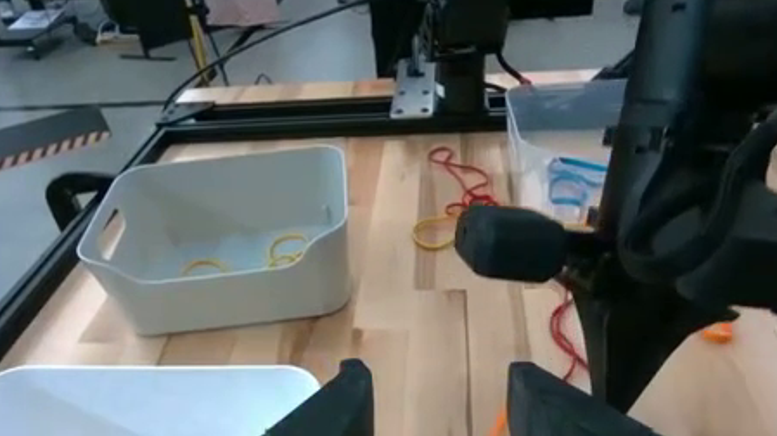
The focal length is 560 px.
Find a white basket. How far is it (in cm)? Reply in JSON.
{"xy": [203, 210], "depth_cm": 51.1}
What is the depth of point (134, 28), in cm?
336.5
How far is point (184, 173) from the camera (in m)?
0.491
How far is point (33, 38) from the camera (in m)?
3.708
